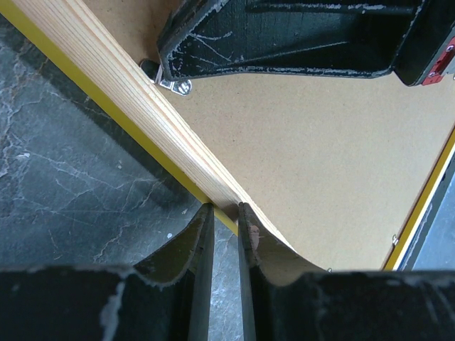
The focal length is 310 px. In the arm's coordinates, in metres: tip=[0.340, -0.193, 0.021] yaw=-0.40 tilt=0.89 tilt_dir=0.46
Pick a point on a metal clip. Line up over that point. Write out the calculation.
Metal clip: pixel (180, 88)
Spot straight below the gripper: (224, 209)
Gap right in the image ≈ -0.019 m
Gap up in the image ≈ 0.057 m
Image right, in the arm's axes = (cos(yaw), sin(yaw)) = (cos(-0.40), sin(-0.40)) = (0.921, -0.389)
Image up, in the arm's axes = (-sin(yaw), cos(yaw)) = (0.389, 0.921)
Move = gap right * image right + gap up * image up = -0.019 * (0.921, -0.389) + 0.057 * (0.389, 0.921) = (0.005, 0.060) m
Target = tip + move = (0.340, -0.193) + (0.005, 0.060) = (0.345, -0.133) m
Distance to move = sqrt(0.005^2 + 0.060^2) = 0.060 m
Already lined up (within 0.02 m)? 0.060 >= 0.02, so no
